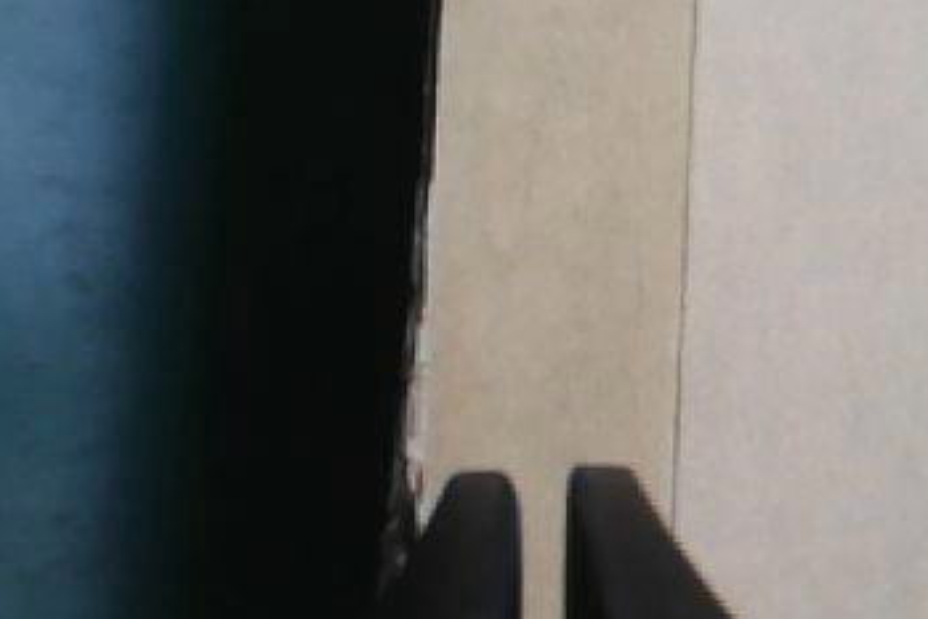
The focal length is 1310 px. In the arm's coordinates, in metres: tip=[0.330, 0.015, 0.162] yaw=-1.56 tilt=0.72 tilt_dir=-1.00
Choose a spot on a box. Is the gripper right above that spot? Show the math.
Box: at (918, 181)
Spot straight below the gripper: (179, 446)
Offset right in the picture ~ 0.174 m
Offset up in the picture ~ 0.037 m
Picture right, in the arm's axes = (cos(yaw), sin(yaw)) = (cos(-1.56), sin(-1.56)) = (0.011, -1.000)
Picture up, in the arm's axes = (-sin(yaw), cos(yaw)) = (1.000, 0.011)
Move = offset right * picture right + offset up * picture up = 0.174 * (0.011, -1.000) + 0.037 * (1.000, 0.011) = (0.039, -0.174) m
Goal = tip + move = (0.330, 0.015) + (0.039, -0.174) = (0.369, -0.159) m
Distance to move = sqrt(0.039**2 + (-0.174)**2) = 0.178 m
Lined up (within 0.02 m)? 0.178 >= 0.02, so no
